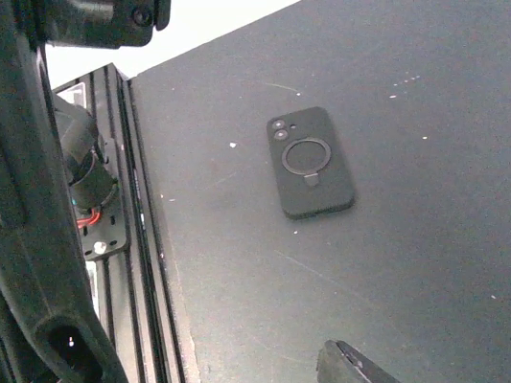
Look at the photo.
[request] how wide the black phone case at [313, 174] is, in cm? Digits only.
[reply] 7.6
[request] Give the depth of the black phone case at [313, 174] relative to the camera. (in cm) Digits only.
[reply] 41.4
